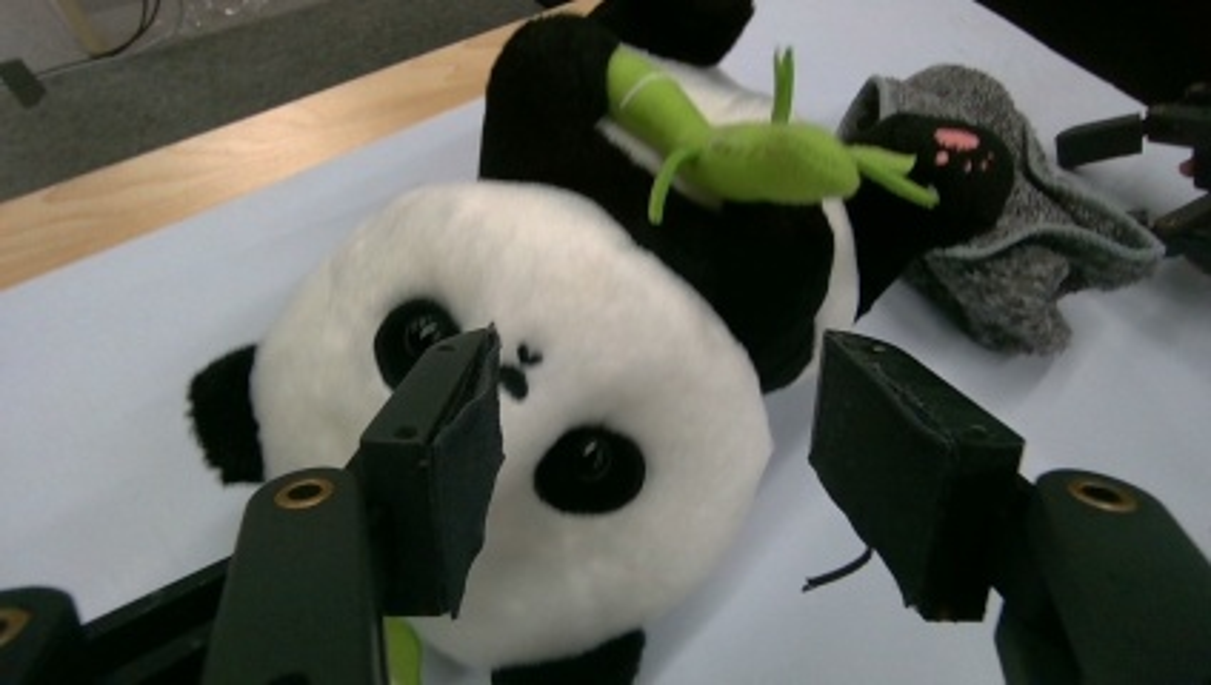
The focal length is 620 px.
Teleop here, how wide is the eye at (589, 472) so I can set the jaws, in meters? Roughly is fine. ~0.03 meters.
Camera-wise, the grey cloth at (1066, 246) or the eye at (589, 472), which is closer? The eye.
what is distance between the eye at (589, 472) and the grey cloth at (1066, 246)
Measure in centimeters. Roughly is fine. ~23 centimeters.
